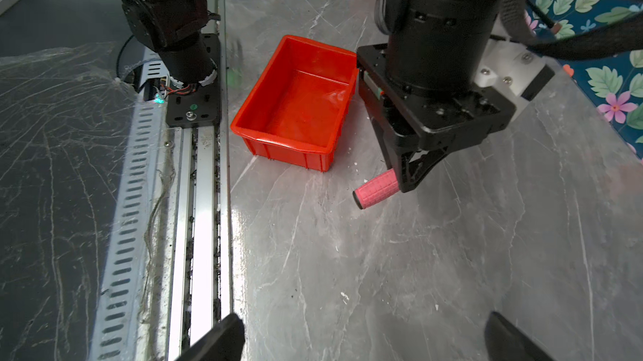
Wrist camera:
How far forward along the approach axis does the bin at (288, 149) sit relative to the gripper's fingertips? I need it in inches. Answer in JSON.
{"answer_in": 10.1}
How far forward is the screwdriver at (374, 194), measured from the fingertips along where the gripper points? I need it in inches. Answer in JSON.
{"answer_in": 5.0}
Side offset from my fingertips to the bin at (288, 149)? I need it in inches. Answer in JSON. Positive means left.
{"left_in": 3.5}
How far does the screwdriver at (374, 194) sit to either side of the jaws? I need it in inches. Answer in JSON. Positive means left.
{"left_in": -0.6}
